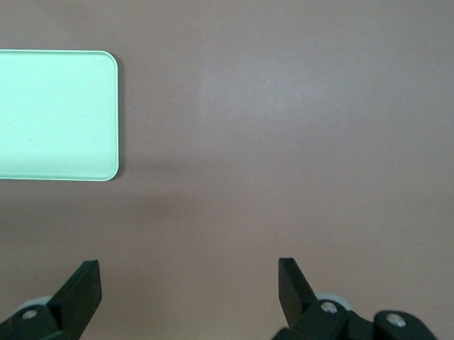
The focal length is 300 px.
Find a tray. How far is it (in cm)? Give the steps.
Pixel: (38, 118)
Edges: (36, 179), (38, 50)
Size in the image = √((38 - 36)² + (179 - 50)²) = 129 px
Physical size ≈ 26.6 cm
Distance = focal length · physical size / size in the image = 300 · 26.6 / 129 = 61.9 cm
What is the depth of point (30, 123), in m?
0.627
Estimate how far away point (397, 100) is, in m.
0.604
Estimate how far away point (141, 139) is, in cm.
62.7
